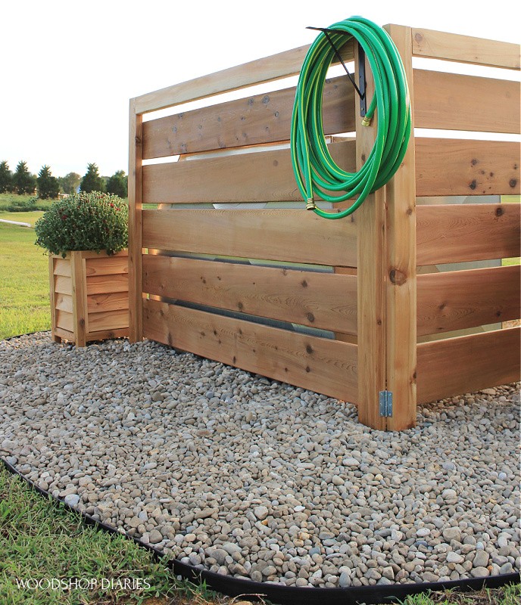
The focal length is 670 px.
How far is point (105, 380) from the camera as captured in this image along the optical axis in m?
4.25

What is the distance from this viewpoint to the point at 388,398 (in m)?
3.17

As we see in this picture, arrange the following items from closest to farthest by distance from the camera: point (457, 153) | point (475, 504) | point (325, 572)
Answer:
point (325, 572) < point (475, 504) < point (457, 153)

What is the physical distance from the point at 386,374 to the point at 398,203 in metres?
0.80

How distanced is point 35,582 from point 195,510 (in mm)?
585

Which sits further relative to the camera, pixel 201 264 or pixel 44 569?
pixel 201 264

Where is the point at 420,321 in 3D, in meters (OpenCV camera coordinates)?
(0.81, 0.10, 3.37)

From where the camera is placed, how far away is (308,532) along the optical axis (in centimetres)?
231

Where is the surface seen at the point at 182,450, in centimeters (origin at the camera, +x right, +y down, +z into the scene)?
(-35, 67, 304)

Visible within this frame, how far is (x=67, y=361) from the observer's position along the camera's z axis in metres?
4.82

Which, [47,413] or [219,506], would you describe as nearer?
[219,506]

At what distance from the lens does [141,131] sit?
5074mm

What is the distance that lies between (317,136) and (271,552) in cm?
193

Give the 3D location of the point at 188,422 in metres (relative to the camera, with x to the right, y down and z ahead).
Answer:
(-0.37, 0.61, 3.43)

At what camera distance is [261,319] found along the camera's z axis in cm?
405

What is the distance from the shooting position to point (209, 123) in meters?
4.29

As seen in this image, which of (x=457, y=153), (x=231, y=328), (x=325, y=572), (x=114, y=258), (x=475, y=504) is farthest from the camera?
(x=114, y=258)

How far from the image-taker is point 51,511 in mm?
2592

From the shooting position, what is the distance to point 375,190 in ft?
10.0

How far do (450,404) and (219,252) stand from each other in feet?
5.54

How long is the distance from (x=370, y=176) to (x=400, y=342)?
2.63 ft

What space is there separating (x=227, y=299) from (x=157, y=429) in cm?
110

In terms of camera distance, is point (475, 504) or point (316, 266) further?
point (316, 266)
